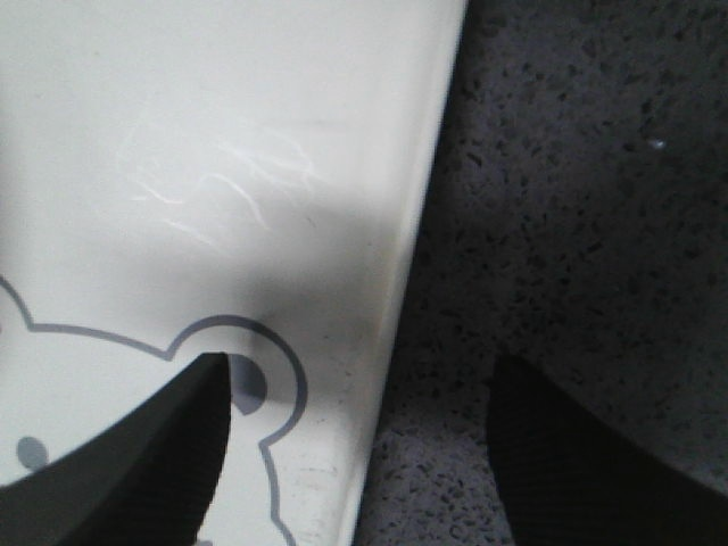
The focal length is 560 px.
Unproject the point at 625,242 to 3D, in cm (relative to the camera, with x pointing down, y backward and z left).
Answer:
(-0.3, -12.1, -5.5)

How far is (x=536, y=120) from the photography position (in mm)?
116

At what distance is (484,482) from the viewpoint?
14.5 cm

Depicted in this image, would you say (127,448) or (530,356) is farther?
(530,356)

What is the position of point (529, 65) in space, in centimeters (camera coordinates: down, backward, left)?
(-3.9, -11.4, -3.3)

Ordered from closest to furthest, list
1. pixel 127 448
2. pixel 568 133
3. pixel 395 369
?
pixel 127 448, pixel 568 133, pixel 395 369

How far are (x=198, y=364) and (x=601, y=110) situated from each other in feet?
0.31

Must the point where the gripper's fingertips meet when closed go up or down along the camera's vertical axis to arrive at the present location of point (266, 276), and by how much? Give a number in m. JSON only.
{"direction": "up", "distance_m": 0.025}

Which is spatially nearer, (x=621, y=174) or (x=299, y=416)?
(x=621, y=174)

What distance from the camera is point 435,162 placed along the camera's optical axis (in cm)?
12.0

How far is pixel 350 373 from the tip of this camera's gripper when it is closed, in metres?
0.01

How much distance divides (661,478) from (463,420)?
0.07 m

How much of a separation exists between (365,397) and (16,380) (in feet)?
0.31

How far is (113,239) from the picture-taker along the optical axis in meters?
0.14

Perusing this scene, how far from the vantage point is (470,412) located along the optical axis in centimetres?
13.9

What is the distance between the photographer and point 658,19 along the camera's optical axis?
109mm

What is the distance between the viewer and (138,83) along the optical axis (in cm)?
12.4

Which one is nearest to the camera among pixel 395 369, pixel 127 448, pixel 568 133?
pixel 127 448

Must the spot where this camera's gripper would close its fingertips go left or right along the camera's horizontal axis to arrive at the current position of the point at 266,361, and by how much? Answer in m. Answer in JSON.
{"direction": "left", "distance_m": 0.024}

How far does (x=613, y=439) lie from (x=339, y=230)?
0.221 ft

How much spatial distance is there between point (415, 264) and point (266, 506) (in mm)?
77

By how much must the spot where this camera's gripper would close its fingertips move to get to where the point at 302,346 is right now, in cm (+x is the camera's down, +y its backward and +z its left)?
(-0.9, -1.5, 1.5)

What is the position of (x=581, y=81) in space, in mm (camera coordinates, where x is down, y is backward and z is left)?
(-35, -113, -43)

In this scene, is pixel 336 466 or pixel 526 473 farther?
pixel 336 466

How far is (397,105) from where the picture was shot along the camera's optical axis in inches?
4.51

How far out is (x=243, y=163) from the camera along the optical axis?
4.95 inches

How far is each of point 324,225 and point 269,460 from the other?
0.06 m
